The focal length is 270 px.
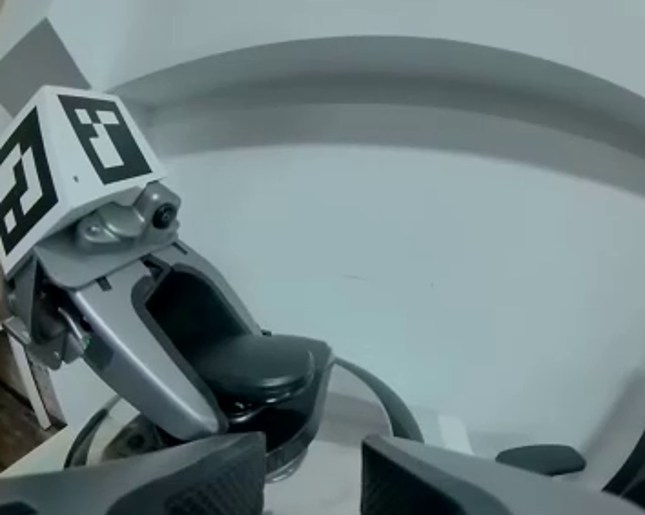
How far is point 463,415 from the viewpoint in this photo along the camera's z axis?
56.9cm

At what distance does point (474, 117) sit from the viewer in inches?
20.08

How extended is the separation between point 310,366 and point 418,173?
1.688 feet

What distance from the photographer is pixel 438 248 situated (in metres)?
0.554

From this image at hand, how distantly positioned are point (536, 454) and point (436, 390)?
0.272 metres

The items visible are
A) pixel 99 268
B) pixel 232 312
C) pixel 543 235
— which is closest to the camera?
pixel 99 268

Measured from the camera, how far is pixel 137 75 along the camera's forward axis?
18.06 inches

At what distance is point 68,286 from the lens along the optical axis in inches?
3.59

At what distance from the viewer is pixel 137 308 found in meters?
0.116

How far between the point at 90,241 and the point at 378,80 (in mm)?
601

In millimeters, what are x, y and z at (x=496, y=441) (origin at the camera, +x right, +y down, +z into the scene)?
(470, 472, 556)

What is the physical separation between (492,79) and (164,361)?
0.656 metres

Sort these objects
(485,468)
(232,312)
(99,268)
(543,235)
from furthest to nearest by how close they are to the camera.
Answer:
(543,235) → (232,312) → (99,268) → (485,468)

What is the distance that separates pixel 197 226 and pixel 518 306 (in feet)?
2.528

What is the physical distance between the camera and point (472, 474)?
59 mm

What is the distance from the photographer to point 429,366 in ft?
1.890

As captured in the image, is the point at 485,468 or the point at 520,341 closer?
the point at 485,468

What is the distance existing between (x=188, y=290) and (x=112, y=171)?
8.8cm

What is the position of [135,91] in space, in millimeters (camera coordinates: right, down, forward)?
(-413, -388, 518)

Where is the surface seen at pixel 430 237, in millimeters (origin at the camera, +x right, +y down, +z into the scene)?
(224, -45, 554)

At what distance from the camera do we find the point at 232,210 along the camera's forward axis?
62.9 centimetres

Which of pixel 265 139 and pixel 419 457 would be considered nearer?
pixel 419 457

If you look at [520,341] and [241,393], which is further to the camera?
[520,341]
